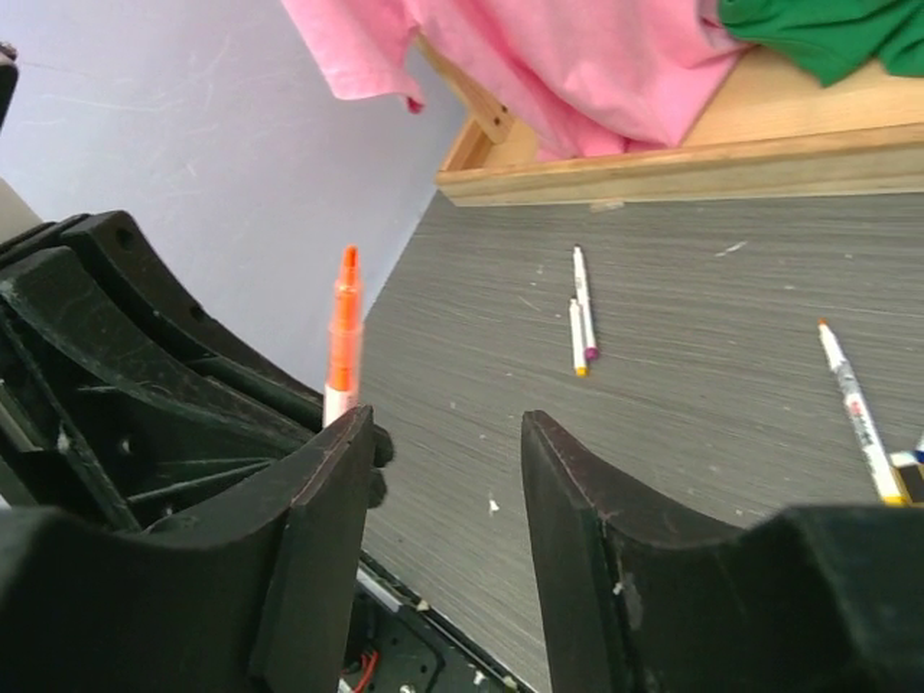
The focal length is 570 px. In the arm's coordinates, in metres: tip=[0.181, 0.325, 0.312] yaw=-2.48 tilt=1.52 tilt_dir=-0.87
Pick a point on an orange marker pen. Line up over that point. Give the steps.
Orange marker pen: at (341, 389)
Spot straight below the gripper: (753, 615)
Offset right in the image ≈ -0.034 m
Offset up in the image ≈ 0.019 m
Image right, in the arm's axes = (cos(yaw), sin(yaw)) = (cos(-2.48), sin(-2.48)) = (-0.789, -0.614)
Image up, in the arm's axes = (-sin(yaw), cos(yaw)) = (0.614, -0.789)
Move = offset right × image right + offset up × image up = -0.034 × (-0.789, -0.614) + 0.019 × (0.614, -0.789) = (0.038, 0.006) m
Target = tip + move = (0.181, 0.325) + (0.038, 0.006) = (0.219, 0.331) m
Distance to move = √(0.038² + 0.006²) = 0.038 m
Lined up before the move (within 0.02 m)? 0.038 ≥ 0.02, so no
